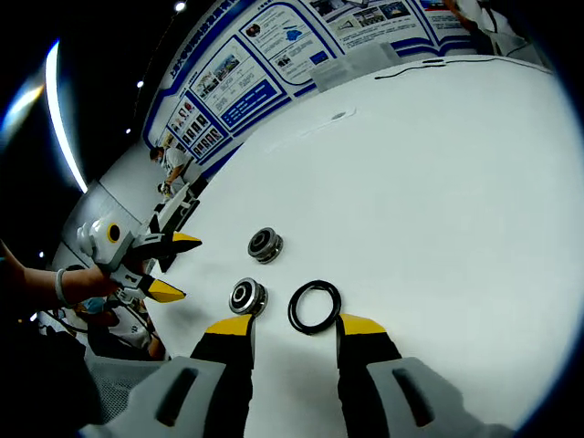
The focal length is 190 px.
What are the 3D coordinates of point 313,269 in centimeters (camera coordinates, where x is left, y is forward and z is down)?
(-1.7, 17.8, 4.1)

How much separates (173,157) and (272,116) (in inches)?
54.46

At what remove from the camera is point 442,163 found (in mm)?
158

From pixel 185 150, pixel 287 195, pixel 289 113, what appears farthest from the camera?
pixel 185 150

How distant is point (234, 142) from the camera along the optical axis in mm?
2802

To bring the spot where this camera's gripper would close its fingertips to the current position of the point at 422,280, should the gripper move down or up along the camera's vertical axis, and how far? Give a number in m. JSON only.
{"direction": "up", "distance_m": 0.023}

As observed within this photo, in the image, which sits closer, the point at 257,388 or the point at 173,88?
the point at 257,388

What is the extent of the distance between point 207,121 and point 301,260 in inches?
126.90

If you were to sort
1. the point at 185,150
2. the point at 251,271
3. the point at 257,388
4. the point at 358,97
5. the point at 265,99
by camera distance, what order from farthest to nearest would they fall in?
the point at 185,150, the point at 265,99, the point at 358,97, the point at 251,271, the point at 257,388

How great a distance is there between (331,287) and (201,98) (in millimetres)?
3157

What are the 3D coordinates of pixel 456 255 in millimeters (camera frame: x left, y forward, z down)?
(-117, 103, 22)

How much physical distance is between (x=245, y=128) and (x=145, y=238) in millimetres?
2753

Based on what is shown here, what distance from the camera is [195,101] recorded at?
2.239m

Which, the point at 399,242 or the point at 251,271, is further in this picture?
the point at 251,271

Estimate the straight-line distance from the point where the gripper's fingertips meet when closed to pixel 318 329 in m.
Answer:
0.022

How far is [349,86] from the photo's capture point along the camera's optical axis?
26.41 inches

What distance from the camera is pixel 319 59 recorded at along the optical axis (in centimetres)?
147.1

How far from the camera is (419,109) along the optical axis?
25.0 centimetres

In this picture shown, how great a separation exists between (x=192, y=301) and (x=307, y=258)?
0.716ft

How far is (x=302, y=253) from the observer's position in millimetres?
201

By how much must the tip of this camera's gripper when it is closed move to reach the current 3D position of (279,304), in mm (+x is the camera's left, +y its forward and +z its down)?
(19, 48, 13)

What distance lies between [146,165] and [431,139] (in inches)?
197.53

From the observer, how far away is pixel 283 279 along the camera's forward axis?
0.631ft

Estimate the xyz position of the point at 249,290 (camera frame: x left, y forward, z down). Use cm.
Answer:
(4.6, 18.1, 6.5)

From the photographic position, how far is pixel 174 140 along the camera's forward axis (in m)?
3.064

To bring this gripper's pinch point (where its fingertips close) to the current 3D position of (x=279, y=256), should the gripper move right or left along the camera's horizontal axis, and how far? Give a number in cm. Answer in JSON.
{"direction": "left", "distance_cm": 2.2}
